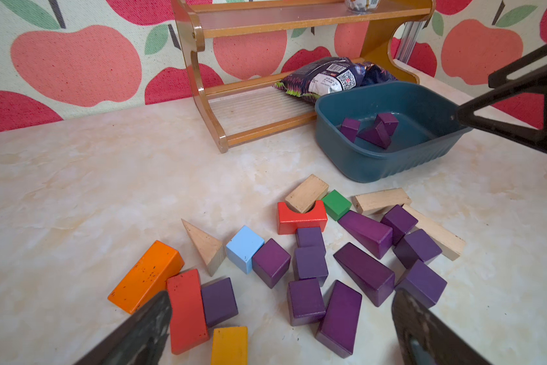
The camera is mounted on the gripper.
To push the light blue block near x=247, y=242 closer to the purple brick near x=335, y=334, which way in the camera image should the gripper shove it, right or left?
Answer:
right
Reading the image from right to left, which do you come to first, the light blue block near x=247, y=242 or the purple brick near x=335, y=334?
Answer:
the purple brick
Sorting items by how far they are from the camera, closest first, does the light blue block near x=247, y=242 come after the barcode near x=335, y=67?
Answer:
no
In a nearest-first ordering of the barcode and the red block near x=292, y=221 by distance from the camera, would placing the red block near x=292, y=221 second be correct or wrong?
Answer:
wrong
